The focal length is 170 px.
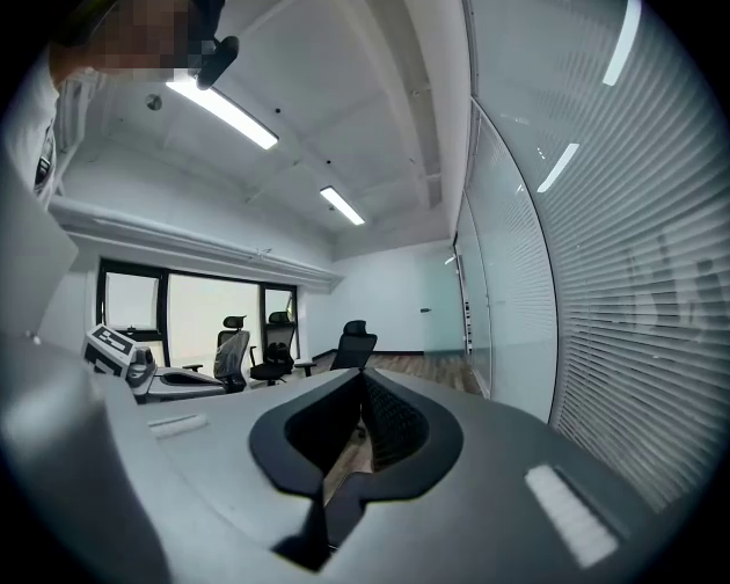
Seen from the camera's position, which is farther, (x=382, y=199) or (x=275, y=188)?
(x=382, y=199)

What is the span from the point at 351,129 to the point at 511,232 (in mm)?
2187

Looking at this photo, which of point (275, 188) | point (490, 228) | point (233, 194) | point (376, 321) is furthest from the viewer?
point (376, 321)

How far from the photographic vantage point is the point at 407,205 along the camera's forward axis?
3.582 meters

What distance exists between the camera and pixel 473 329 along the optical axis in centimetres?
226.1

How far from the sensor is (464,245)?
224.5 cm

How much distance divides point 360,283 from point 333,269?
0.888 m

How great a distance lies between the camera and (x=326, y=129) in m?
1.643

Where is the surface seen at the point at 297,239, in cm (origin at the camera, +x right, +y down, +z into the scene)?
(-139.5, -107.9, 336.5)

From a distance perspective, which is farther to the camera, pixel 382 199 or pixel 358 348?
pixel 382 199

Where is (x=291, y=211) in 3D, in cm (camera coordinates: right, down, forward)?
(-150.4, -163.4, 320.6)

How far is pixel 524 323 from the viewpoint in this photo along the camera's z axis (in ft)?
2.459

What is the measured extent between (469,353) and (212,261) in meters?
4.409

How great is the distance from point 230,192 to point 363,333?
2.807 meters

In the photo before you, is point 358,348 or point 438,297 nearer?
point 358,348

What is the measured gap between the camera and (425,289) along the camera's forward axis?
3.483 m

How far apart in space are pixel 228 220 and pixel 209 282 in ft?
3.084

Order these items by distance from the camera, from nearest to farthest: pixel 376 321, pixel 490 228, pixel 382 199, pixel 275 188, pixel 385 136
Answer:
pixel 490 228, pixel 385 136, pixel 275 188, pixel 382 199, pixel 376 321

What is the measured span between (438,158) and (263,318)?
157.85 inches

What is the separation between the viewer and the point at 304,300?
3588mm

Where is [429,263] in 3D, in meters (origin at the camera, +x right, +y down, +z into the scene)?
(1.351, -0.595, 3.496)

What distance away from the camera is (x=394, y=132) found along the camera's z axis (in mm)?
1790

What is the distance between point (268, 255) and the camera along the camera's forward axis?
224.7 cm
